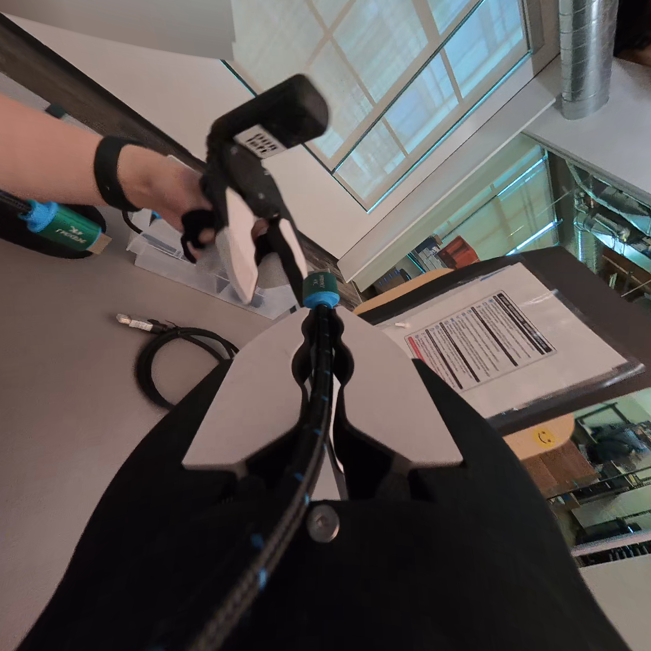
Question: How far would I have to move to get from pixel [607, 465] to the silver connector at pixel [137, 324] in a straight line, in millimeters? Return JSON.
Answer: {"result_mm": 6402}

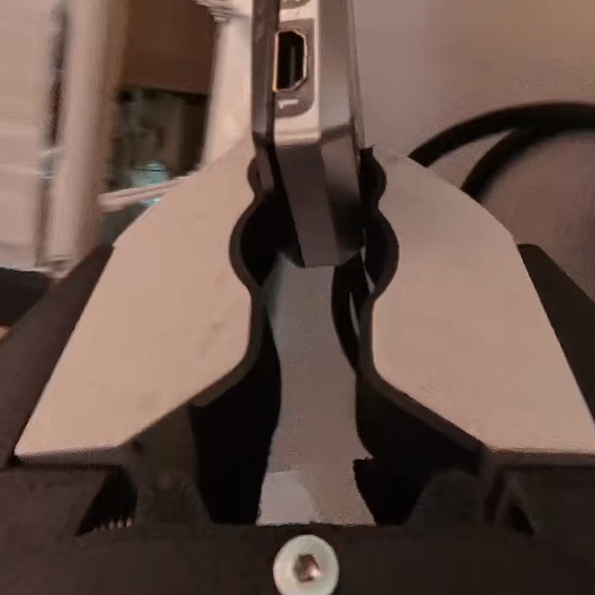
Question: How far would I have to move to get from pixel [200, 36] to the grey HDMI switch at pixel [300, 19] in a straight line, in millimeters? Return JSON.
Answer: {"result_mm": 2754}

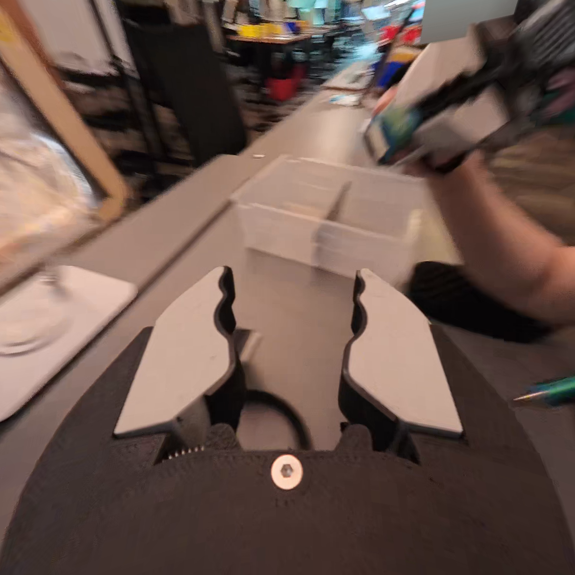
Question: How far would I have to move to get from the grey table at pixel [287, 354] to pixel [219, 61] in a straight line, in millimeters? Return JSON.
Answer: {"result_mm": 1209}

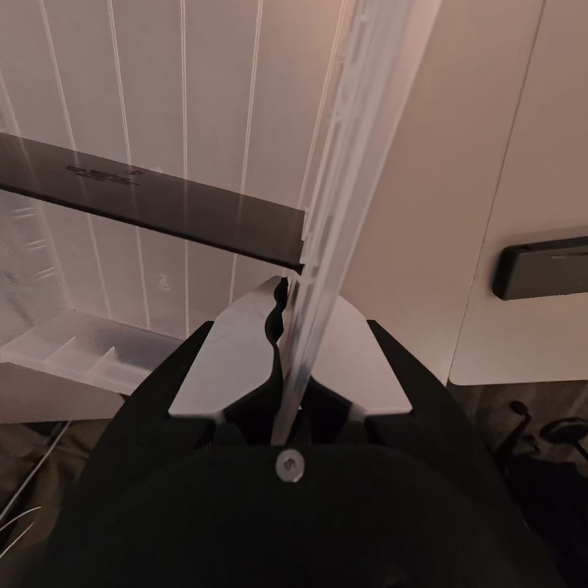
Question: How far would I have to move to get from pixel [266, 88] to pixel [463, 105] in a straight line, in millimeters? Return JSON.
Answer: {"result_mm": 144}

